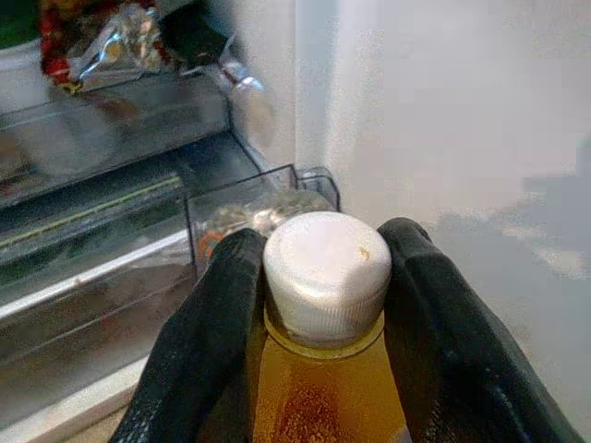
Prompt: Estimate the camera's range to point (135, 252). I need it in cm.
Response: 37.4 cm

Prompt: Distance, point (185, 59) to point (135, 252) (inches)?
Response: 7.6 in

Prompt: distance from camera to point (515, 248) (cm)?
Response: 13.9 cm

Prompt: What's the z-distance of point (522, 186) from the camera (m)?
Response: 0.126 m

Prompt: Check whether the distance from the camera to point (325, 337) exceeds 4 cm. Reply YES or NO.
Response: YES

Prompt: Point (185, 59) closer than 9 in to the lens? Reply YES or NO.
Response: NO

